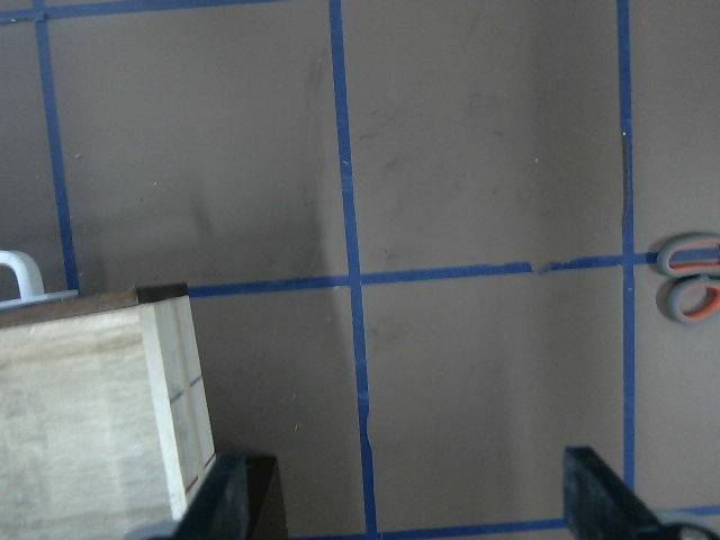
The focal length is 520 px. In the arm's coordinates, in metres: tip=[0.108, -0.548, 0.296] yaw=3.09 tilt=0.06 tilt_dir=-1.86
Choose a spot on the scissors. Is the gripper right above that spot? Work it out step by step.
Scissors: pixel (683, 258)
Going straight down, the gripper lands at: (375, 321)
Gap right in the picture ≈ 0.270 m
Gap up in the picture ≈ 0.050 m
Picture right, in the arm's axes = (cos(yaw), sin(yaw)) = (cos(3.09), sin(3.09)) = (-0.999, 0.052)
Picture up, in the arm's axes = (-sin(yaw), cos(yaw)) = (-0.052, -0.999)
Move = gap right × picture right + gap up × picture up = 0.270 × (-0.999, 0.052) + 0.050 × (-0.052, -0.999) = (-0.272, -0.036) m
Goal = tip + move = (0.108, -0.548) + (-0.272, -0.036) = (-0.164, -0.584) m
Distance to move = √((-0.272)² + (-0.036)²) = 0.274 m
Lined up (within 0.02 m)? 0.274 ≥ 0.02, so no
